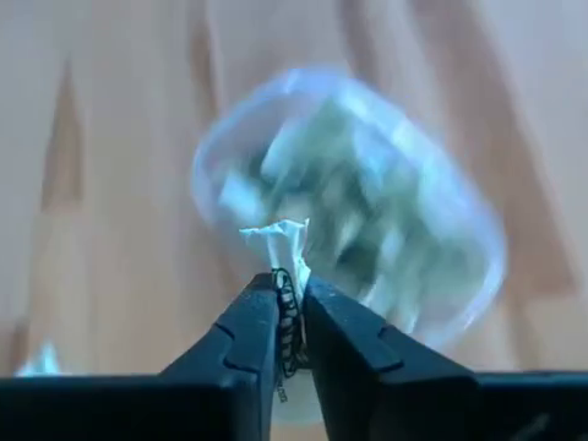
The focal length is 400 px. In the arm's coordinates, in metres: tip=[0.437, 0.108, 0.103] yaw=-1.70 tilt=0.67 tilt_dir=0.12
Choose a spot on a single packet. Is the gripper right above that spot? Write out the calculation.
Single packet: pixel (281, 245)
Going straight down, the gripper lands at: (312, 312)
Gap right in the picture ≈ -0.002 m
Gap up in the picture ≈ 0.010 m
Picture right, in the arm's axes = (cos(yaw), sin(yaw)) = (cos(-1.70), sin(-1.70)) = (-0.129, -0.992)
Picture up, in the arm's axes = (-sin(yaw), cos(yaw)) = (0.992, -0.129)
Move = gap right × picture right + gap up × picture up = -0.002 × (-0.129, -0.992) + 0.010 × (0.992, -0.129) = (0.010, 0.001) m
New position = tip + move = (0.437, 0.108) + (0.010, 0.001) = (0.447, 0.109) m
Distance to move = √(0.010² + 0.001²) = 0.010 m
Lined up (within 0.02 m)? 0.010 < 0.02, so yes
